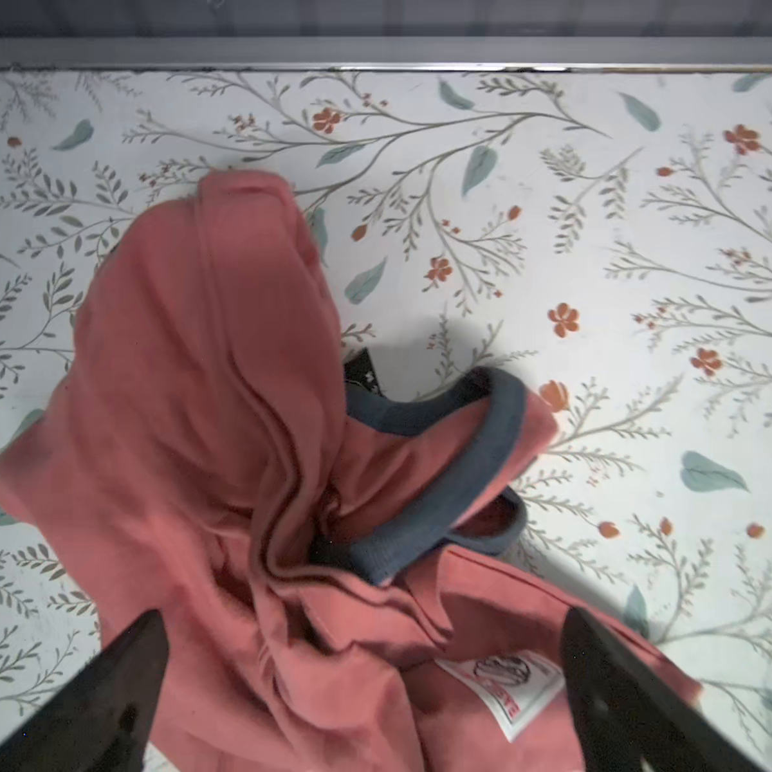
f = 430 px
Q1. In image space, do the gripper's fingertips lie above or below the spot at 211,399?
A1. below

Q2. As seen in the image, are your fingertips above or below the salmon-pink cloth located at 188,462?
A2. below

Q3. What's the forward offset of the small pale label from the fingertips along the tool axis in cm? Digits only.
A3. 3.9

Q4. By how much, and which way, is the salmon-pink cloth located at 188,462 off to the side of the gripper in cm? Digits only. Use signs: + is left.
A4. 6.4

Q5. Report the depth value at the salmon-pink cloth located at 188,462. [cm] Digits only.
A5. 16.5

